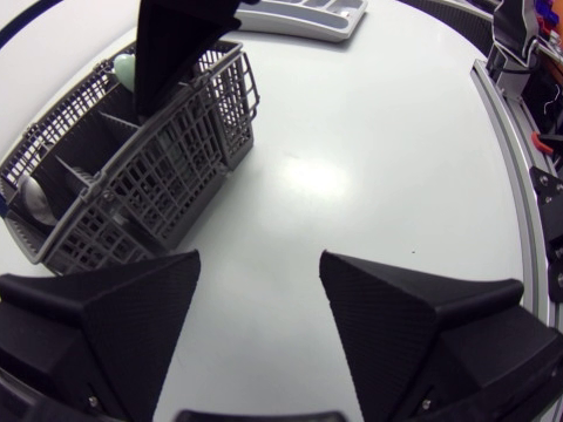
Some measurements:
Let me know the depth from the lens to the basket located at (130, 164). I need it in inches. ~5.5 in.
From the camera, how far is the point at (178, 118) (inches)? ~6.4 in.
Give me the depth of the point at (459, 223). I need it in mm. ~227 mm.
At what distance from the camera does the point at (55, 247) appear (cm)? ~10.6 cm.
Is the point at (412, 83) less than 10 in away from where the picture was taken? No.
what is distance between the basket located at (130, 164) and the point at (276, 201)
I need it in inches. ~5.5 in.
